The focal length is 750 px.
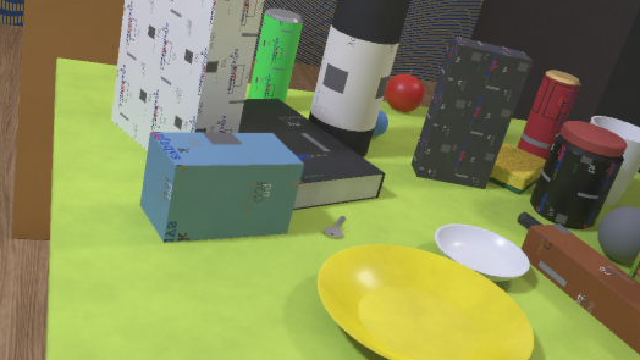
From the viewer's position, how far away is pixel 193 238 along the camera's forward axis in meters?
0.700

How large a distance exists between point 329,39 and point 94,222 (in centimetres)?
39.4

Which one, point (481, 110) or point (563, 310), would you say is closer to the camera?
point (563, 310)

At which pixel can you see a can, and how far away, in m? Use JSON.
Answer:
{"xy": [549, 112], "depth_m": 1.098}

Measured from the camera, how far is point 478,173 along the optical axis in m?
0.977

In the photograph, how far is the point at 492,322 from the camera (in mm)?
673

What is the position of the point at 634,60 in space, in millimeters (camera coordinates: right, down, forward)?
(547, -208, 1299)

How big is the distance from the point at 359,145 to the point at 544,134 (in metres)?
0.316

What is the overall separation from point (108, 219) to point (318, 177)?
9.07 inches

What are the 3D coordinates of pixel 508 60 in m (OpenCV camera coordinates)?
(0.230, -0.146, 0.912)

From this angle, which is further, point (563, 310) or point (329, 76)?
point (329, 76)

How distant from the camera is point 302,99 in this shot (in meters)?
1.142

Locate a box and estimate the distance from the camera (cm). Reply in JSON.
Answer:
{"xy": [219, 184], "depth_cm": 68.5}

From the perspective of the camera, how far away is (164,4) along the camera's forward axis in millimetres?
788

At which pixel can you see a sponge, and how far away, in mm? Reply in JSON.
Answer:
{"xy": [516, 169], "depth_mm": 1012}

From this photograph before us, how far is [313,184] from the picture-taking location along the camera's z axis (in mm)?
808

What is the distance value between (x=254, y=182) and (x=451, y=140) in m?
0.343

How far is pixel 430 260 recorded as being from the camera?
0.730m

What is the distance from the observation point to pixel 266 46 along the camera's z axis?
1023 mm
